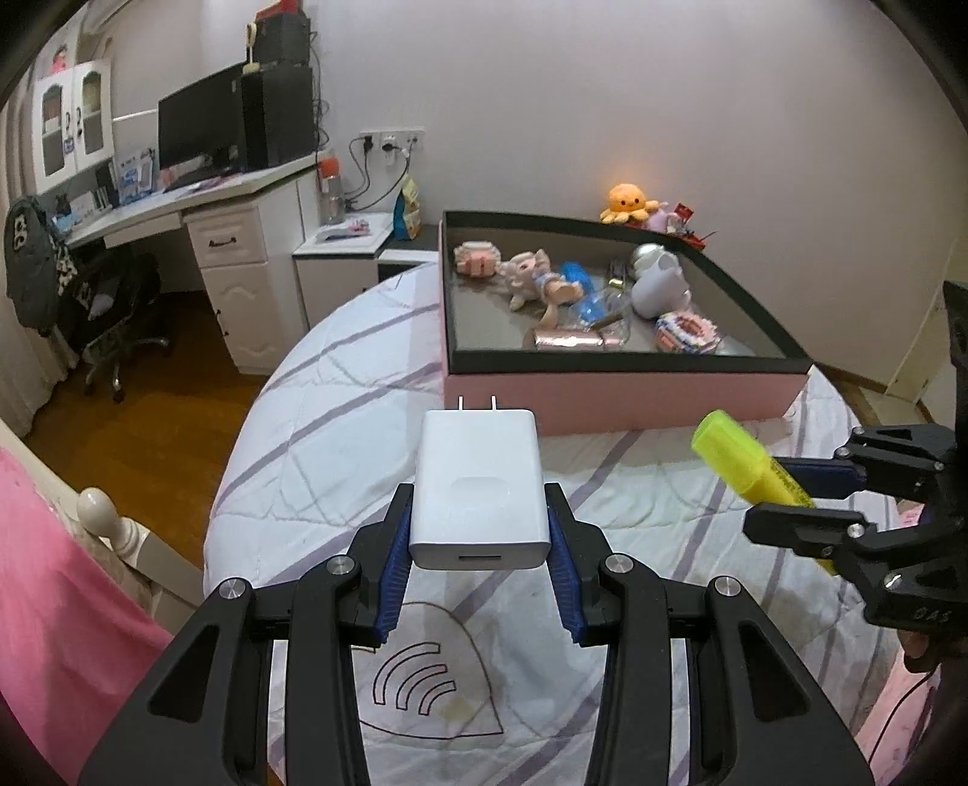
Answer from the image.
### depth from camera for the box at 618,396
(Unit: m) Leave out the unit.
0.193

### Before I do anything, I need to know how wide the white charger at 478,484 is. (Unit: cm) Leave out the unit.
3.7

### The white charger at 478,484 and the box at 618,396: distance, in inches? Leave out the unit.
4.7

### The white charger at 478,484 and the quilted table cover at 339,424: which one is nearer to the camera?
white charger

